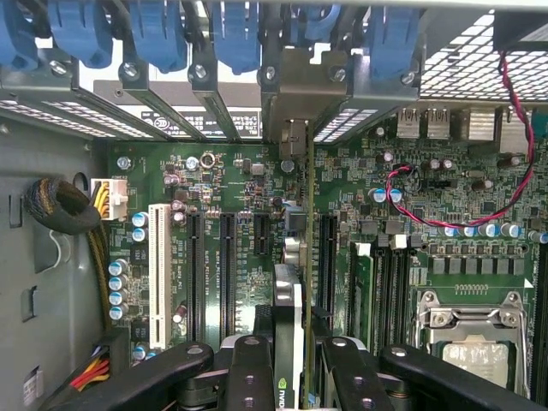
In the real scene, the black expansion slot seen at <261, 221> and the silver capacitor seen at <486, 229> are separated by 6 in, point to point.
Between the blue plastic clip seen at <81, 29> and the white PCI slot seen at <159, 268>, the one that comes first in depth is the blue plastic clip.
